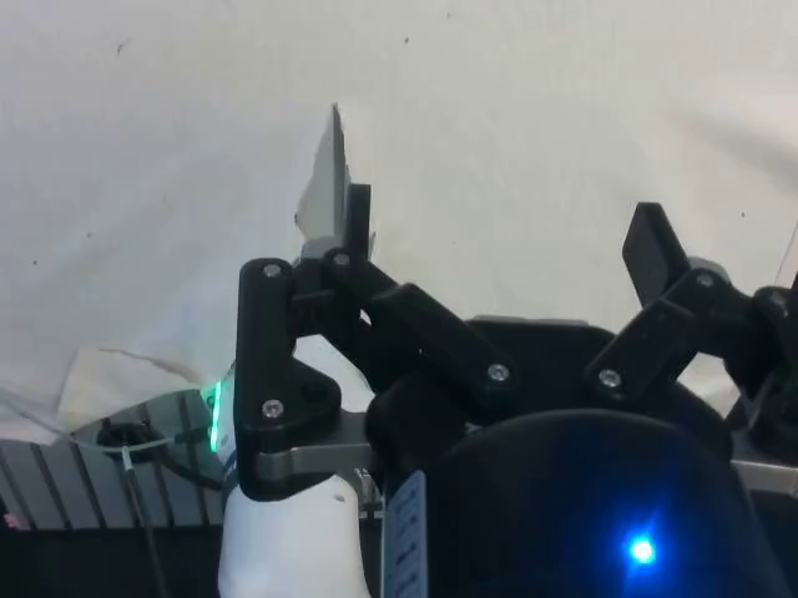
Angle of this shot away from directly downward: 41 degrees
